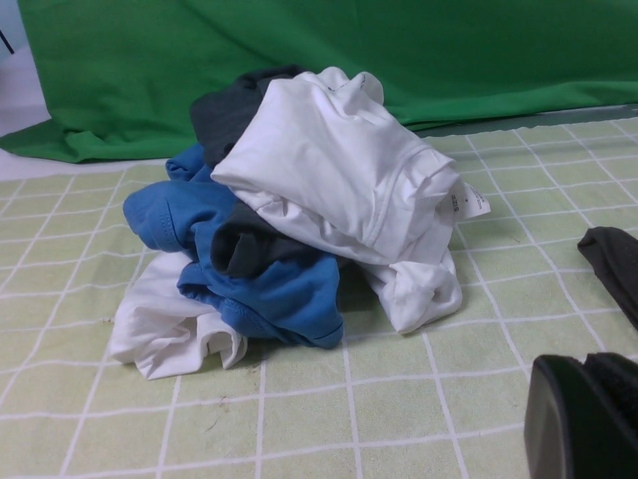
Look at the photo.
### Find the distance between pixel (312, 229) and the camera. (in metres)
roughly 0.346 meters

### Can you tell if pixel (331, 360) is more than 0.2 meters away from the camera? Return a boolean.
true

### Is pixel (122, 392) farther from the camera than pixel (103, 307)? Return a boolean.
false

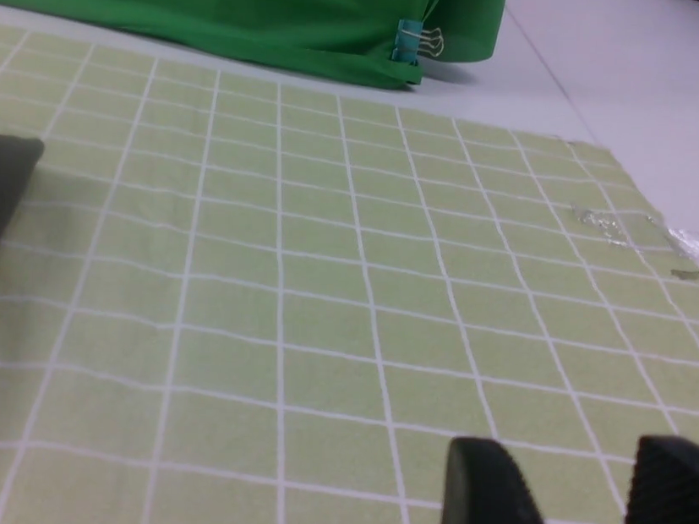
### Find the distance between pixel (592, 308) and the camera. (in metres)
roughly 0.458 meters

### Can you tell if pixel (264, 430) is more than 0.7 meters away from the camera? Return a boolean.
false

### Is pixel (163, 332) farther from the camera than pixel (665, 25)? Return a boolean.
false

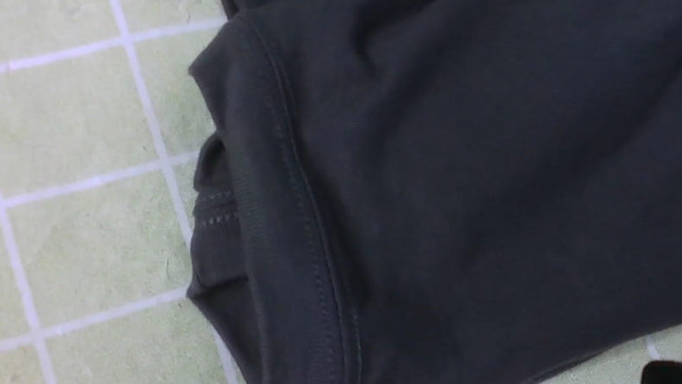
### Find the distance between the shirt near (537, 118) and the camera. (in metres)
roughly 0.256 meters

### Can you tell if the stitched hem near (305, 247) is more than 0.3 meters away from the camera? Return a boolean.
false

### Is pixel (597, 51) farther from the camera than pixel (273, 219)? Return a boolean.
true

